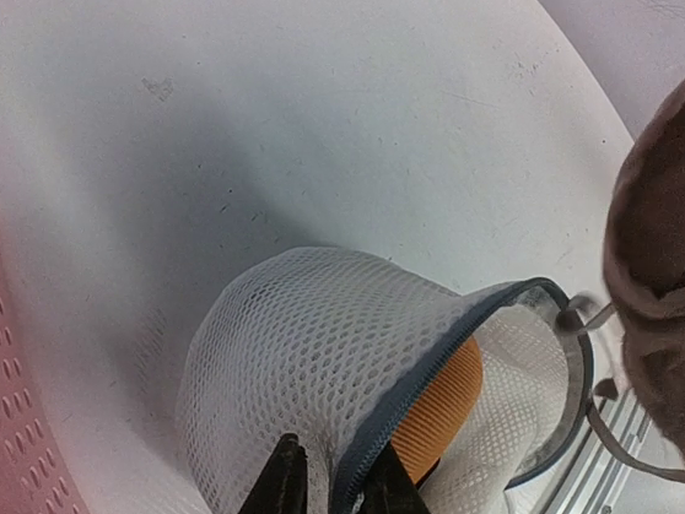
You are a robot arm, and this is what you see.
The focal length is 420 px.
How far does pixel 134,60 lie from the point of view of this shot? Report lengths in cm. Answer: 21.8
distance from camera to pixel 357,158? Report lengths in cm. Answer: 27.0
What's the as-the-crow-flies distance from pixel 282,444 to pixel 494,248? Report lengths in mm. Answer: 256
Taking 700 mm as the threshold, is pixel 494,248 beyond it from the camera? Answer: no
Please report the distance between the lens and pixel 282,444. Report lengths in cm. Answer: 8.9
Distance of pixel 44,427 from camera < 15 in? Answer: yes
